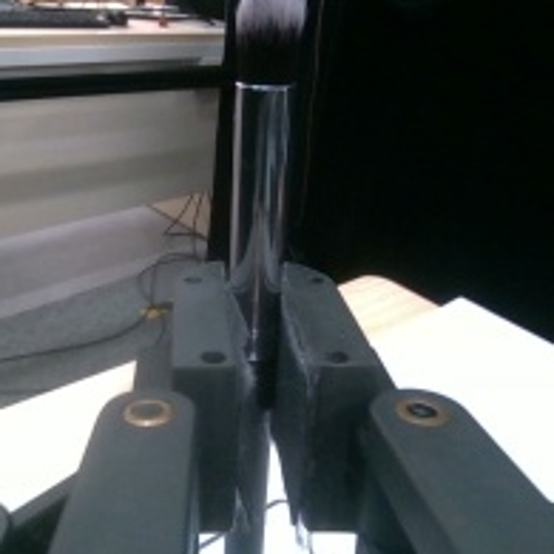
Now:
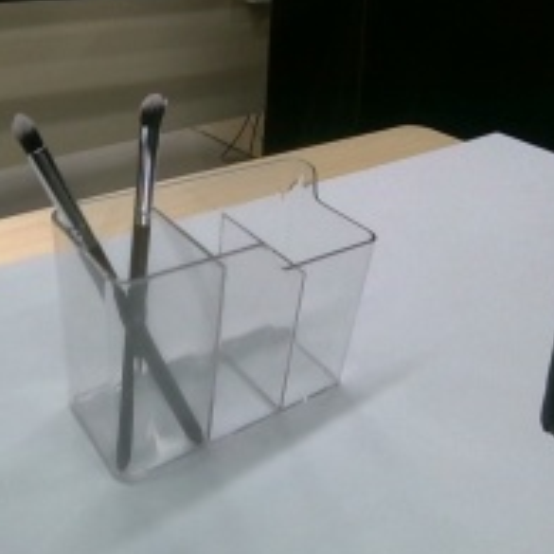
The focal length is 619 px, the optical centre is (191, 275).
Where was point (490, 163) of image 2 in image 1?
[471, 345]
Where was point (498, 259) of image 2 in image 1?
hidden
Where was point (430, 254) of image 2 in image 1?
hidden
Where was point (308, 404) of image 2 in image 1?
out of view
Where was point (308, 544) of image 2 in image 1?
out of view
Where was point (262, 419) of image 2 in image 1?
out of view
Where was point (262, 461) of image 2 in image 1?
out of view
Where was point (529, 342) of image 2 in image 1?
out of view
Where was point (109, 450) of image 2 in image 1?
out of view
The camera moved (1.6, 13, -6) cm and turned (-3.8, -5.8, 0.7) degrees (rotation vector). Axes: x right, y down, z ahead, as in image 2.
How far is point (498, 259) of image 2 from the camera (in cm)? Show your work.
Same point in image 1: hidden, so can't triangulate
Estimated depth ≈ 42.7 cm
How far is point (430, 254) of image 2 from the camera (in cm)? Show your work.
Same point in image 1: hidden, so can't triangulate
Estimated depth ≈ 42.8 cm
